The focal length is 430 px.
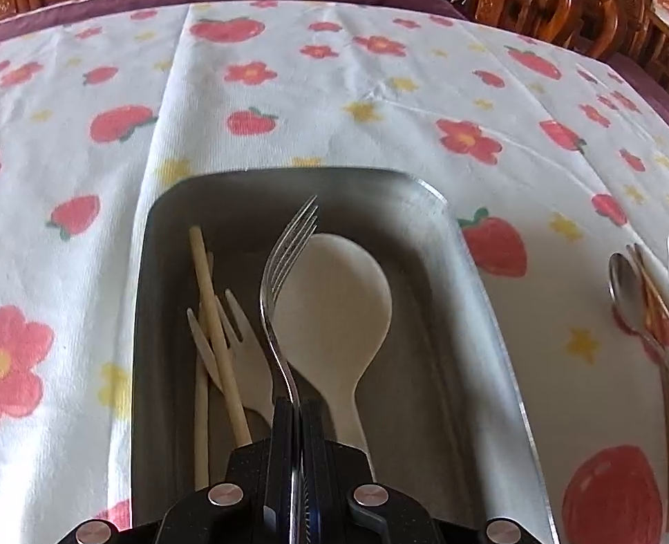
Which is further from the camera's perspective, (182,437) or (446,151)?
(446,151)

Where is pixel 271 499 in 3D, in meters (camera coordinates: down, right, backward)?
(0.046, -0.012, -0.076)

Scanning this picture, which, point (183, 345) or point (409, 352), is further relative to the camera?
point (409, 352)

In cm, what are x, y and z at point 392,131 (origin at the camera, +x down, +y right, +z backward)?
(-10.2, 4.3, -29.7)

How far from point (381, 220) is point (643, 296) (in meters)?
0.205

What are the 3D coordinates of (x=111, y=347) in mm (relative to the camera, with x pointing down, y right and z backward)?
(33, -100, -171)

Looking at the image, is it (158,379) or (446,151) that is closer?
(158,379)

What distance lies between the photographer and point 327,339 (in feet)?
0.537

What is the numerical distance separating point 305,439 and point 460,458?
0.094 meters

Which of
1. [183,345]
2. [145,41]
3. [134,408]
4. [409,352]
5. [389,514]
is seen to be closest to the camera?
[389,514]

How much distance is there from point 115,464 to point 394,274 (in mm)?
157

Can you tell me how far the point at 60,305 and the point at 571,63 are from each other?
2.230 feet

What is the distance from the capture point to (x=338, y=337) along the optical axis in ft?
0.541

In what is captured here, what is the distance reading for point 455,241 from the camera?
0.546 ft

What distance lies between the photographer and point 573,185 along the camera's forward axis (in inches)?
11.85

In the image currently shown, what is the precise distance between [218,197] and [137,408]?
9.5 cm

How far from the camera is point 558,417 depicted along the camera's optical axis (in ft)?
0.594

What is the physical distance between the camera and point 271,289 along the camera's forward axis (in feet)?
0.497

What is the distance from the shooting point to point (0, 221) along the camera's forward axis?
20.5 cm

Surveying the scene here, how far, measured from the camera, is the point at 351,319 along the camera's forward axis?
0.169 meters

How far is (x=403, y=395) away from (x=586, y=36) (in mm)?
929

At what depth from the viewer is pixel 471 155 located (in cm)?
29.5

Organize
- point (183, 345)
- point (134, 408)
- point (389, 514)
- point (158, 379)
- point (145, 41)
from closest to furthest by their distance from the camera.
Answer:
point (389, 514), point (134, 408), point (158, 379), point (183, 345), point (145, 41)
